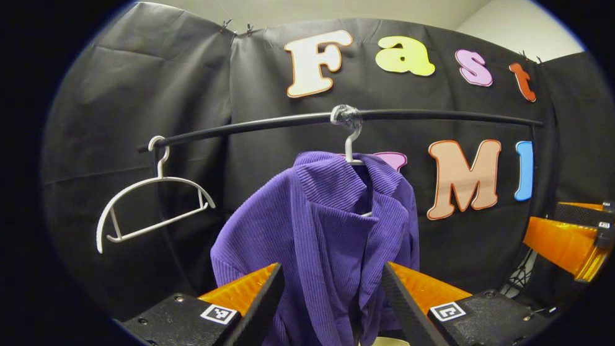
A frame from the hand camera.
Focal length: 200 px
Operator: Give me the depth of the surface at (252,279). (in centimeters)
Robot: Maybe 11.4 centimeters.
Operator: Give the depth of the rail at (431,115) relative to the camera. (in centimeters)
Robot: 25.0 centimeters from the camera.
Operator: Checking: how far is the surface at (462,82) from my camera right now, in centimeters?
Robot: Looks like 48.8 centimeters.
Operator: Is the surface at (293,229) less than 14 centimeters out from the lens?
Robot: No
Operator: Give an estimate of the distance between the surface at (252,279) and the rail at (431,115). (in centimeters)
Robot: Somewhere around 32.2 centimeters.
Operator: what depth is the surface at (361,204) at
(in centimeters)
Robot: Somewhere near 25.9 centimeters.
